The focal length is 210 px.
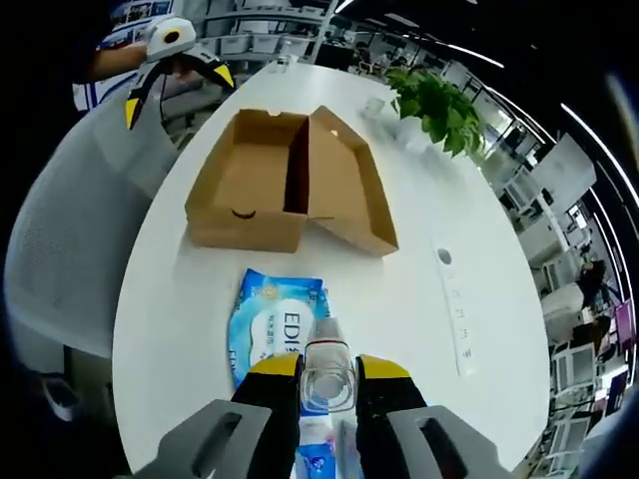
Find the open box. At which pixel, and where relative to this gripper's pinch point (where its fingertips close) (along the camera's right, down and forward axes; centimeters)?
(290, 180), offset (-8.6, -20.2, 25.5)

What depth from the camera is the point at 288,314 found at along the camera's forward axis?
0.235 metres

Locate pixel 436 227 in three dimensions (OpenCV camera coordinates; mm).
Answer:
(257, -70, 454)

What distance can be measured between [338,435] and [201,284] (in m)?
0.277

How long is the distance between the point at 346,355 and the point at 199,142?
21.02 inches

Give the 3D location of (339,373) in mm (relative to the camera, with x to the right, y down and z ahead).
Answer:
(5, 55, 88)

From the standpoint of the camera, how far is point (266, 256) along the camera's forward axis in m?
0.300

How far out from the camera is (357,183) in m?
0.404

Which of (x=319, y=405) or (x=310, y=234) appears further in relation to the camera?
(x=310, y=234)

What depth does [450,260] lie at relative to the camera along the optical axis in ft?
1.359

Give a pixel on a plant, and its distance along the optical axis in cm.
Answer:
(439,106), 43.1 cm

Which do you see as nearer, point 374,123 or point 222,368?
point 222,368

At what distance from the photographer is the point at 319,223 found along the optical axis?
24.9 cm

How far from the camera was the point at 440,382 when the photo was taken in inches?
10.81

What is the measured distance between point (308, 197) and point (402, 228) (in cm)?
23.6

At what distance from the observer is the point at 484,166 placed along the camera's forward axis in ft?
10.890

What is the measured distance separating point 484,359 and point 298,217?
1.504ft

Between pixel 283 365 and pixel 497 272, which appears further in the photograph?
pixel 497 272

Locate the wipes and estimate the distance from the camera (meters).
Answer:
[277,334], 0.221 meters

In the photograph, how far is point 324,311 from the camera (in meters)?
0.246

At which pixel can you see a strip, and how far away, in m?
(455, 309), 0.355 m

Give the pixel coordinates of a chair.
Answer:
(71, 230)
